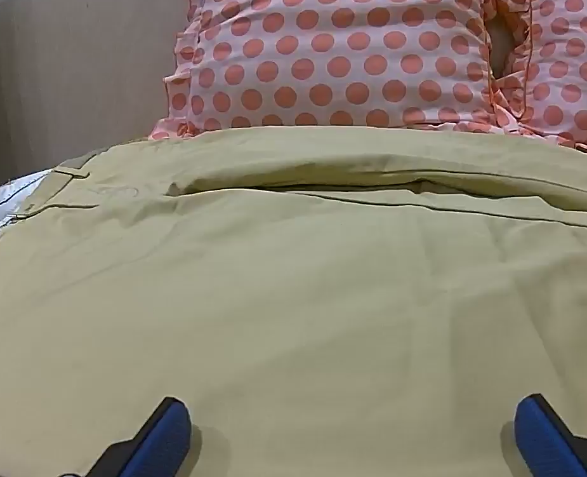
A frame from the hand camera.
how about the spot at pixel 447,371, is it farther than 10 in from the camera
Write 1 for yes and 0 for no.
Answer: 0
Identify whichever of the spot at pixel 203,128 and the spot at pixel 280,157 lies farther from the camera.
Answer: the spot at pixel 203,128
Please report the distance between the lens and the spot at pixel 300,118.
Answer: 19.1 in
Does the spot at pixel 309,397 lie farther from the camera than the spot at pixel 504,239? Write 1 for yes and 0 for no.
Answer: 0
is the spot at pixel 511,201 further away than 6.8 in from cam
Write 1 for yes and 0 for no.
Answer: 1
